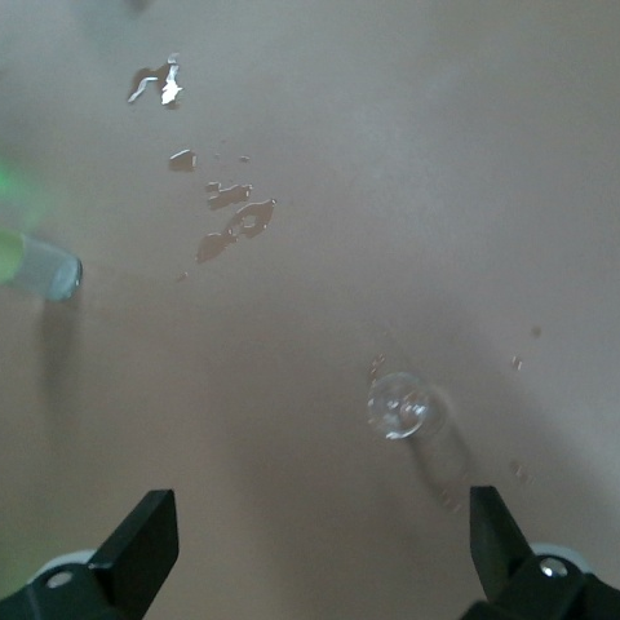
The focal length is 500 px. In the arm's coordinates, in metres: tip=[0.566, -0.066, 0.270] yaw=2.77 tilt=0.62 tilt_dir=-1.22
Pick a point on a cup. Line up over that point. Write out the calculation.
Cup: at (397, 404)
Where the gripper would land: (492, 486)
Error right in the image ≈ -0.079 m
Error up in the image ≈ 0.072 m
Image right, in the arm's axes = (cos(yaw), sin(yaw)) = (cos(2.77), sin(2.77)) = (-0.932, 0.363)
Image up, in the arm's axes = (-sin(yaw), cos(yaw)) = (-0.363, -0.932)
Move = error right * image right + error up * image up = -0.079 * (-0.932, 0.363) + 0.072 * (-0.363, -0.932) = (0.047, -0.096) m
Goal = tip + move = (0.566, -0.066) + (0.047, -0.096) = (0.613, -0.162) m
Distance to move = sqrt(0.047^2 + (-0.096)^2) = 0.107 m
Lined up before the move (within 0.02 m)? 0.107 >= 0.02, so no
